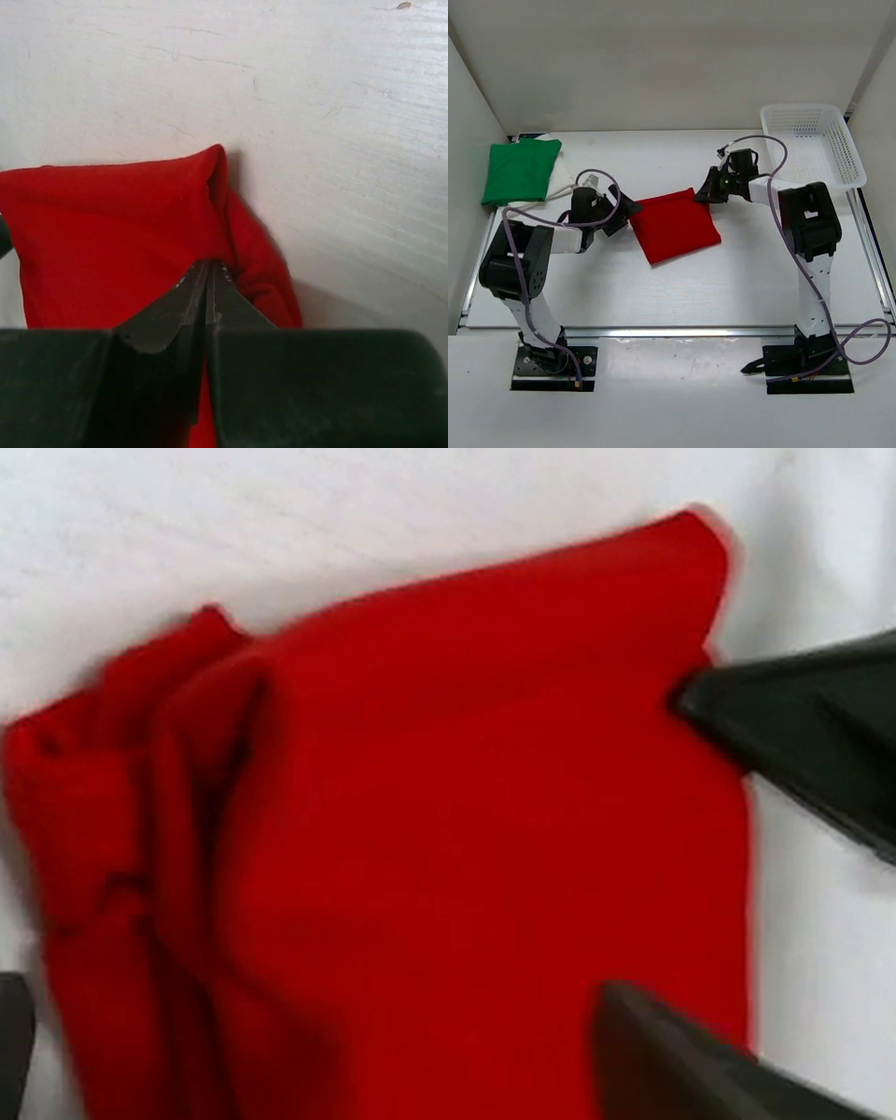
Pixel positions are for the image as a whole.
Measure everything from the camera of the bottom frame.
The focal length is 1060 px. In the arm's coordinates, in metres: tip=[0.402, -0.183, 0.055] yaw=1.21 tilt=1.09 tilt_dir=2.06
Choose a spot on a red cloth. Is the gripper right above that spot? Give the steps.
Red cloth: at (419, 980)
Where the gripper would land: (162, 968)
Error right in the picture ≈ 0.062 m
Error up in the picture ≈ -0.014 m
Picture right, in the arm's axes = (cos(yaw), sin(yaw)) = (cos(1.21), sin(1.21)) = (0.353, 0.936)
Picture up, in the arm's axes = (-sin(yaw), cos(yaw)) = (-0.936, 0.353)
Move = error right × picture right + error up × picture up = 0.062 × (0.353, 0.936) + (-0.014) × (-0.936, 0.353) = (0.035, 0.053) m
New position = tip + move = (0.402, -0.183) + (0.035, 0.053) = (0.437, -0.130) m
Distance to move = √(0.035² + 0.053²) = 0.064 m
Lined up (within 0.02 m)? 0.064 ≥ 0.02, so no
